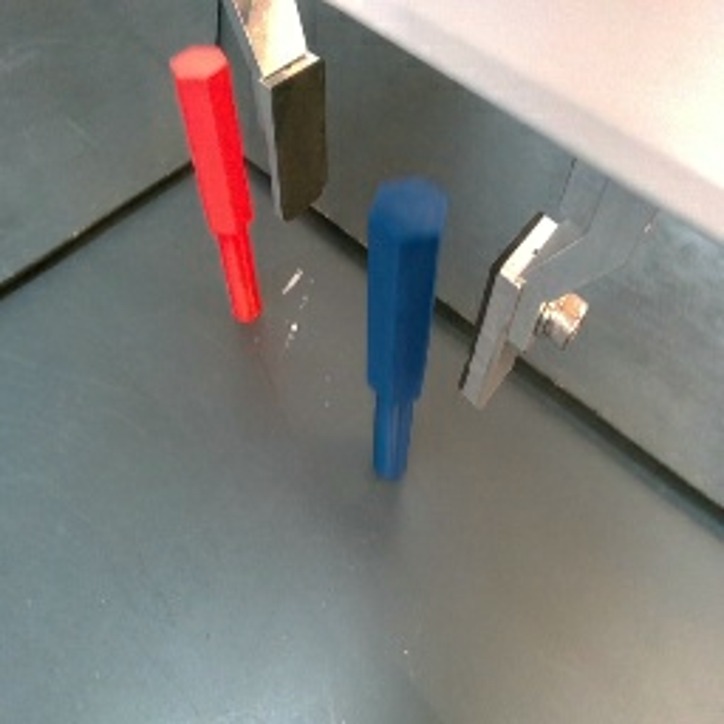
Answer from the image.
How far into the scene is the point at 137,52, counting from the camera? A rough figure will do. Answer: The point at 137,52 sits about 29 cm away.
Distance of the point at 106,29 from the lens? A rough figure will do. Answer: That's 28 cm.
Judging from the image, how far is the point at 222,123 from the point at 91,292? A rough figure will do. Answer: That's roughly 13 cm.
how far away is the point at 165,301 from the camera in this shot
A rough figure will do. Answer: About 25 cm from the camera.
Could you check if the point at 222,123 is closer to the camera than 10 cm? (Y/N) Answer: N
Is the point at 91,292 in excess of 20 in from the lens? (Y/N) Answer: N
